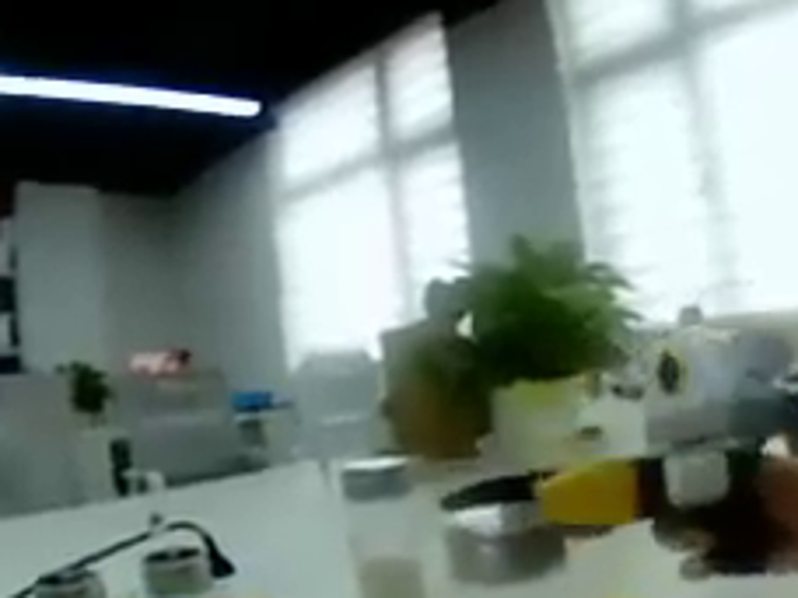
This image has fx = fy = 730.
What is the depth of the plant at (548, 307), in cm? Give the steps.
Physical size ≈ 26.7 cm
Opposite edges: (468, 317), (625, 299)
Size in pixels = √((625 - 468)² + (317 - 299)²) = 158 px
Depth = focal length · physical size / size in pixels = 730 · 26.7 / 158 = 123.4 cm
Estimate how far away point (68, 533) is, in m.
0.89
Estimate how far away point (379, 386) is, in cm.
128.9
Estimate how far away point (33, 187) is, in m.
4.84
